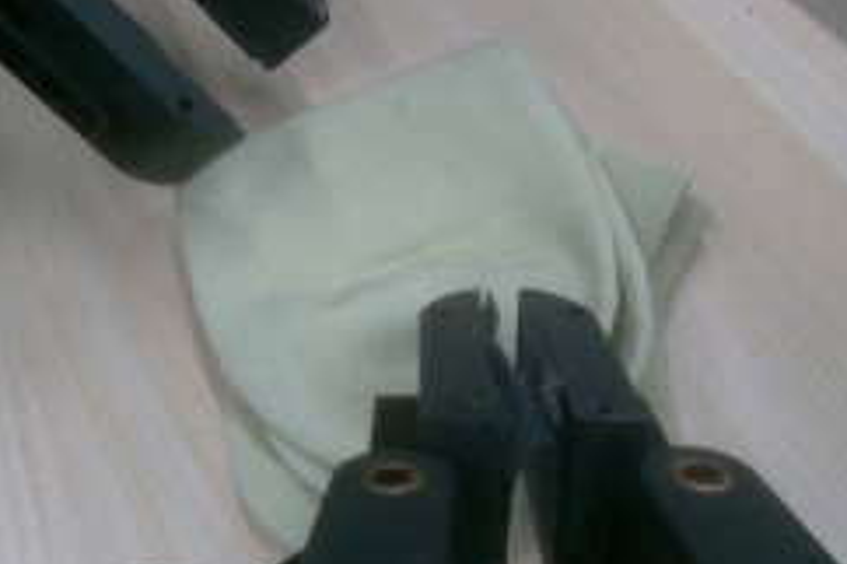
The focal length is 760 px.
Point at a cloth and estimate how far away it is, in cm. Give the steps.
Pixel: (428, 190)
Edges: (223, 363), (677, 169)
Apparent size = √((677 − 223)² + (363 − 169)²) = 494 px
Real size ≈ 9.2 cm
Depth = focal length × real size ÷ apparent size = 760 × 9.2 ÷ 494 = 14.2 cm
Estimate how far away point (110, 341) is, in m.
0.16
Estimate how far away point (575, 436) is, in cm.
7.0
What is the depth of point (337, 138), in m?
0.16
